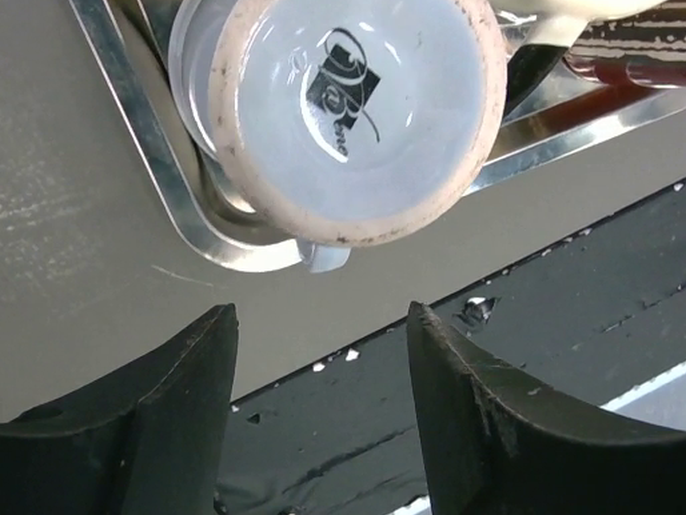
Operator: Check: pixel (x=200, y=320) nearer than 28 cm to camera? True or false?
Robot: True
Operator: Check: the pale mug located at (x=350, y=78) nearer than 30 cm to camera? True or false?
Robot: True
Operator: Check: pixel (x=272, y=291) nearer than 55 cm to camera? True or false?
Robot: True
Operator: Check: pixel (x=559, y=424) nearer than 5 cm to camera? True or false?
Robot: False
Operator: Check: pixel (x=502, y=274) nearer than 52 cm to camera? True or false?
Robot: True
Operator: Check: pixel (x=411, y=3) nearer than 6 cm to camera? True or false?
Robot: False
